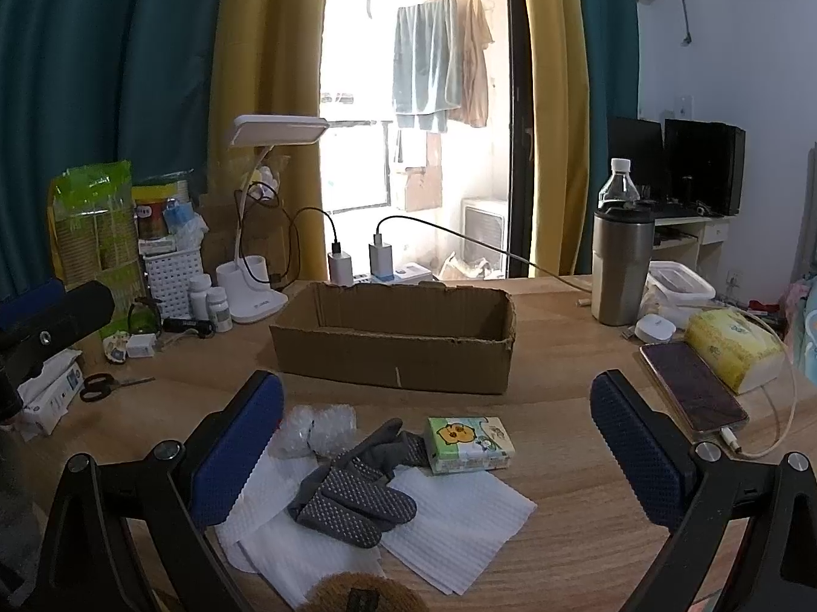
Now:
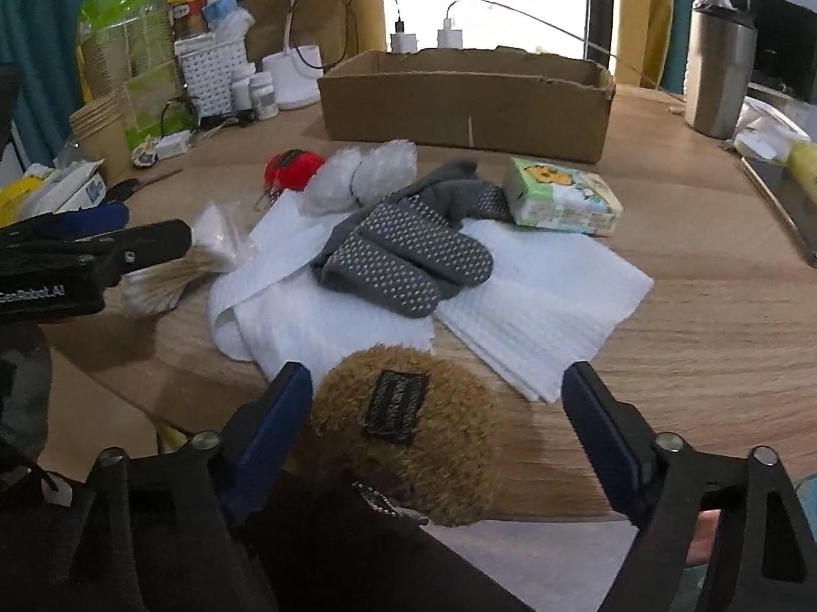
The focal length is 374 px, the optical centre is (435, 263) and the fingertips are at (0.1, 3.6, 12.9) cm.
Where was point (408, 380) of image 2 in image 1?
[367, 593]
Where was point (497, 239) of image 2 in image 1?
[420, 486]
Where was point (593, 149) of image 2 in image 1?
[500, 385]
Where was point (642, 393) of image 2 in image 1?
[526, 582]
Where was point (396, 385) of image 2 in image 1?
[361, 597]
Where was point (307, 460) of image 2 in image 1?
out of view
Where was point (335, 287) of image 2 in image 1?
[309, 526]
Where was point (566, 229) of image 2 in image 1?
[471, 470]
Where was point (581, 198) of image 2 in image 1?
[480, 451]
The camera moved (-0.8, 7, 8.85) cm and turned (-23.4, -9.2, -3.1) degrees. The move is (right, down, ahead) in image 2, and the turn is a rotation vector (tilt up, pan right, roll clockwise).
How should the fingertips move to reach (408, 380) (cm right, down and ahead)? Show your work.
In image 1: (367, 593)
Lens distortion: too large to triangulate
Depth ≈ 11.6 cm
Right of the camera ≈ -0.9 cm
Down from the camera ≈ 3.8 cm
Offset = (right, down, depth) - fingertips = (-0.9, 3.8, 11.6) - (0.1, 3.6, 12.9) = (-1.0, 0.2, -1.3) cm
Between the fingers? yes
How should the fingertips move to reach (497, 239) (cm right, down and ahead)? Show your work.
In image 1: (420, 486)
Lens distortion: too large to triangulate
Depth ≈ 20.2 cm
Right of the camera = (x - centre x) · depth / focal length = (497 - 435) · 20.2 / 374 = 3.3 cm
Down from the camera = (y - centre y) · depth / focal length = (239 - 263) · 20.2 / 374 = -1.3 cm
Offset = (right, down, depth) - fingertips = (3.3, -1.3, 20.2) - (0.1, 3.6, 12.9) = (3.2, -4.9, 7.3) cm
Between the fingers? no
